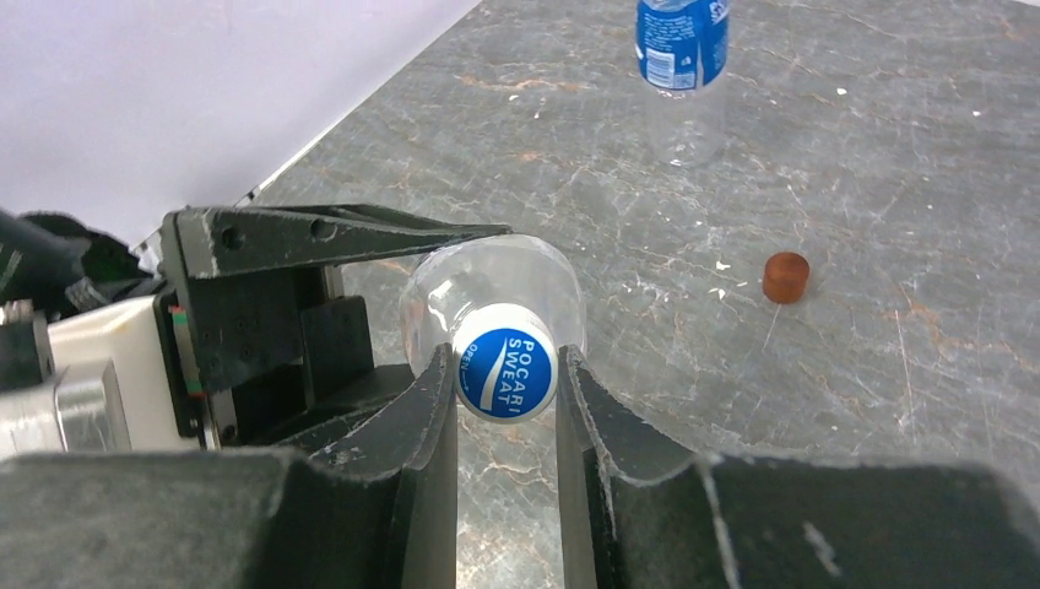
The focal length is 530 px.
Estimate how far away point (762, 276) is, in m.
0.412
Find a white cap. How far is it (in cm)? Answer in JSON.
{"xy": [507, 356], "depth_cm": 13.8}
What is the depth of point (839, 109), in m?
0.457
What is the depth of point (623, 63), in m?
0.568
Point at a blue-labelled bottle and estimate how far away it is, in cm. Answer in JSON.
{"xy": [681, 25], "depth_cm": 35.0}
